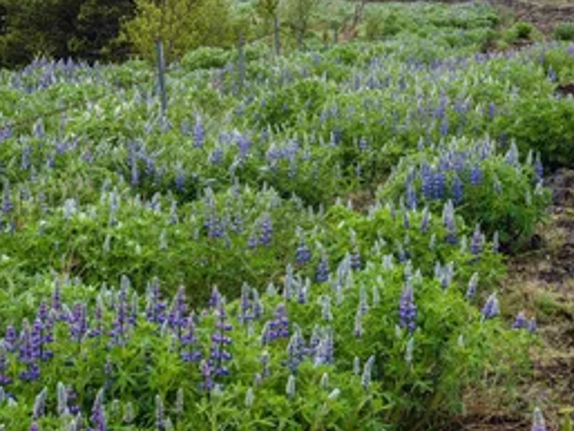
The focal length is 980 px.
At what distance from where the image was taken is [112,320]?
15.0ft

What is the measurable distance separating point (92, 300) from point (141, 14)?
20290 millimetres

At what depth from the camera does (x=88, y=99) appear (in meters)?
12.2

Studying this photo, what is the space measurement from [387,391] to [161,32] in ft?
64.1

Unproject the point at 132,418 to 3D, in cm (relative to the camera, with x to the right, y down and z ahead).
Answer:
(-58, 78, 392)

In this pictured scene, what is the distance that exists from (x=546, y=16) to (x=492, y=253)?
35353mm

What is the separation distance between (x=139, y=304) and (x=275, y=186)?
3424mm

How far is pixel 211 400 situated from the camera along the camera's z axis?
4.03 m

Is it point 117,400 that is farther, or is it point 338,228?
point 338,228

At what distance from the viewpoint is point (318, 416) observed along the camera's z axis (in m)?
3.91

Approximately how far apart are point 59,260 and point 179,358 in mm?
2043

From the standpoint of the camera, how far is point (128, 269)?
6016 mm

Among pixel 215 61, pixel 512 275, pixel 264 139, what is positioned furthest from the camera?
pixel 215 61

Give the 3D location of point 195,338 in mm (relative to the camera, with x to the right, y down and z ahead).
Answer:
(-385, 524, 4324)

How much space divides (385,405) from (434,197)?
136 inches

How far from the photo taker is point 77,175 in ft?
28.3

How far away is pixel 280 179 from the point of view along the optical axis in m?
8.61

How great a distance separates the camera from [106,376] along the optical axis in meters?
4.25

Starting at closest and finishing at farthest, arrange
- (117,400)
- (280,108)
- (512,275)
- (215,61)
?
(117,400) → (512,275) → (280,108) → (215,61)

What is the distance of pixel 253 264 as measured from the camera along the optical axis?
629 cm

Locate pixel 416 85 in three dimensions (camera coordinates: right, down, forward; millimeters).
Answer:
(1653, -1657, 12396)

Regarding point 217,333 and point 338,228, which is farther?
point 338,228

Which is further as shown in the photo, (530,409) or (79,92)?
(79,92)
